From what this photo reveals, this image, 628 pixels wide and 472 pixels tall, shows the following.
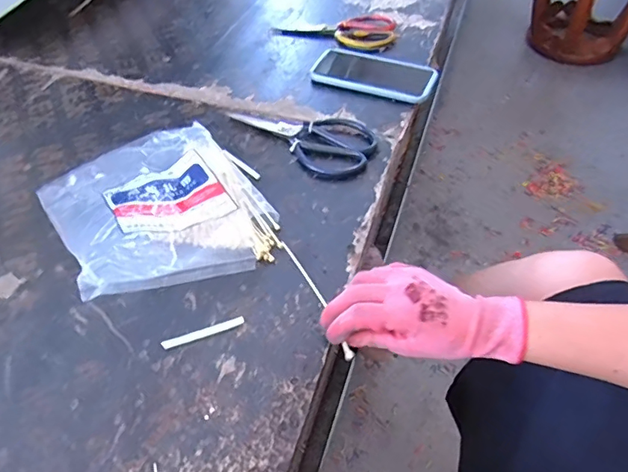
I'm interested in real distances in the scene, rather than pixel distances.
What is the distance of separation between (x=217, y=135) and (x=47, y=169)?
20.7cm

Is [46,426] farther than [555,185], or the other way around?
[555,185]

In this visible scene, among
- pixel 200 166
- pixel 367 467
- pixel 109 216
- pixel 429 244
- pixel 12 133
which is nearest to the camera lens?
pixel 109 216

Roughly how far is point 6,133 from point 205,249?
1.175ft

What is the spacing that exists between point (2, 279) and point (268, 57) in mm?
473

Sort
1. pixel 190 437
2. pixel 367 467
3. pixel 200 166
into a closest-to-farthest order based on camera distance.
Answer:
pixel 190 437 → pixel 200 166 → pixel 367 467

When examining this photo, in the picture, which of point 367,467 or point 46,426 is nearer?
point 46,426

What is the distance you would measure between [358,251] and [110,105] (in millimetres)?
417

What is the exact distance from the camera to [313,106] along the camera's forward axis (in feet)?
2.128

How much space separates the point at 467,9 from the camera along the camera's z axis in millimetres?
1742

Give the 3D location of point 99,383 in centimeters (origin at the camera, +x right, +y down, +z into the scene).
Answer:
(-18.2, 12.5, 40.9)

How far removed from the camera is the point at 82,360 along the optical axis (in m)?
0.424

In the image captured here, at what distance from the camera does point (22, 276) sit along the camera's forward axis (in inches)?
19.04

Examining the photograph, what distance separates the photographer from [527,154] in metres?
1.348

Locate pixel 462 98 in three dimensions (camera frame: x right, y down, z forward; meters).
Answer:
(0.463, -0.429, 1.505)

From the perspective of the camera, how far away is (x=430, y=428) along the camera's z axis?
0.926 metres

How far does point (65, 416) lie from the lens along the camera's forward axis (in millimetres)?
391

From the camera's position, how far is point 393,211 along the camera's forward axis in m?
1.051

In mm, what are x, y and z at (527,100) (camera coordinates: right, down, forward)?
(670, -425, 1510)

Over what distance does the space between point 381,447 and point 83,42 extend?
86.9cm

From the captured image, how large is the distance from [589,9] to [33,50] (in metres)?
1.696

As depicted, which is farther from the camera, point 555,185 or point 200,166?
point 555,185

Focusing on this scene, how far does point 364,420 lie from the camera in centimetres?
92.4
